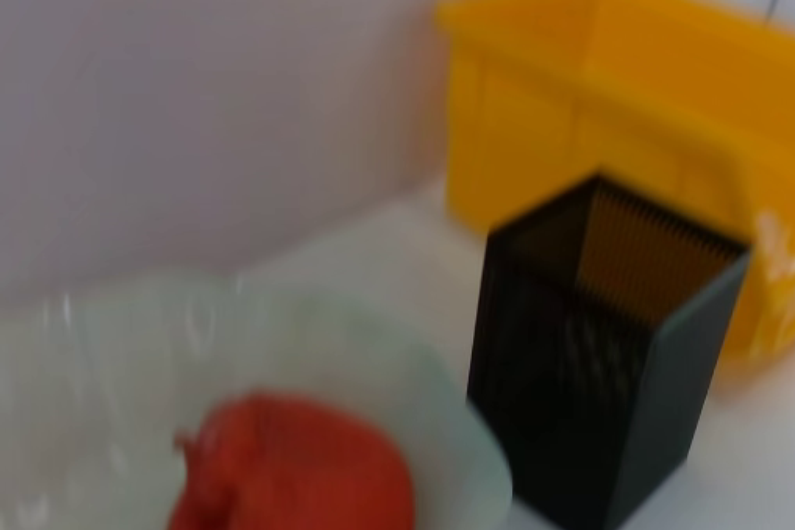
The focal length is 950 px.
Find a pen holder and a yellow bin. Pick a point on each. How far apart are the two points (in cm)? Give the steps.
Pen holder: at (591, 340), depth ≈ 31.8 cm
Yellow bin: at (755, 127), depth ≈ 52.4 cm
Offset in the image plane ≈ 15.1 cm
Depth offset = 52.4 - 31.8 = 20.6 cm
Total distance = √(offset in the image plane² + depth offset²) = √(15.1² + 20.6²) = 25.5 cm
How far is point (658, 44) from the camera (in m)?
0.547
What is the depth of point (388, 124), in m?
0.535
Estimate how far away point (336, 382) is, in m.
0.382
